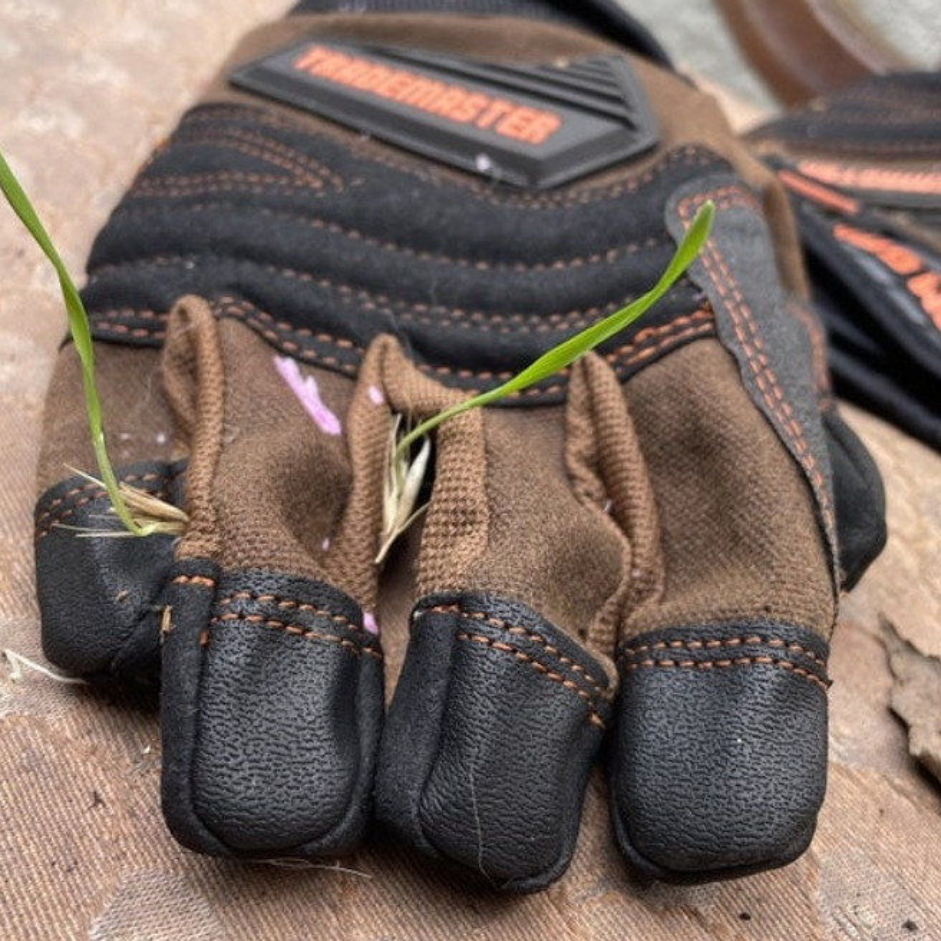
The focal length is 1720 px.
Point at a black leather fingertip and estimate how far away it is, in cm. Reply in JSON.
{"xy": [491, 740], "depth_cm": 23.8}
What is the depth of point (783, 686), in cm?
24.6
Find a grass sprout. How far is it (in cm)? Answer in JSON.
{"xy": [118, 492], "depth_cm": 25.1}
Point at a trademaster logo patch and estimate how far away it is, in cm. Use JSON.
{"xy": [468, 105], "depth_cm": 32.9}
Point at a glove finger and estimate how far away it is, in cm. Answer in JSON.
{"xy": [261, 608], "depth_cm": 24.4}
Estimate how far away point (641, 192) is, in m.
0.311
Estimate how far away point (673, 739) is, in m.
0.244
